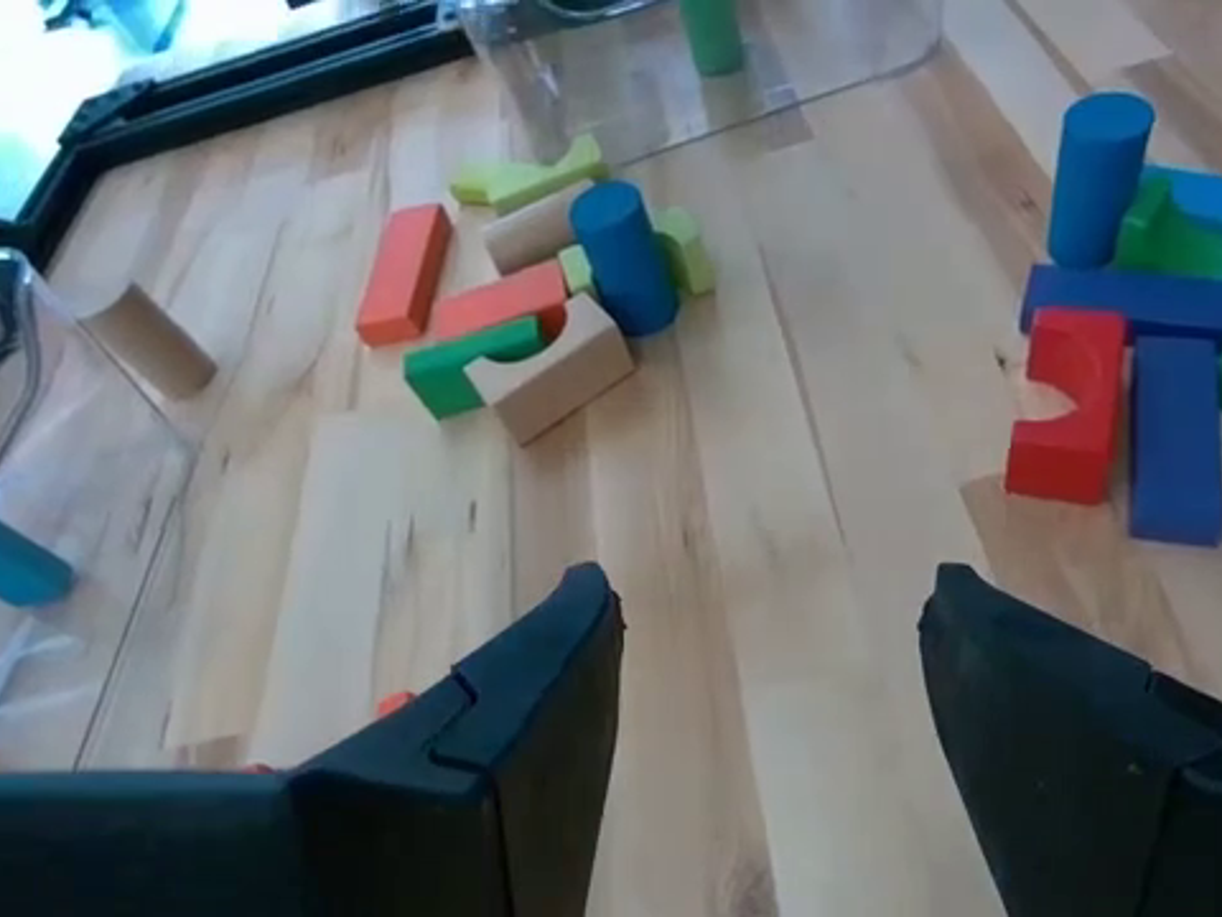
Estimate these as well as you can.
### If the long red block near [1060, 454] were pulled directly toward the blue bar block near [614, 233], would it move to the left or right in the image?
Left

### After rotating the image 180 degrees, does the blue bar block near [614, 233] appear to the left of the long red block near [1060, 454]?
No

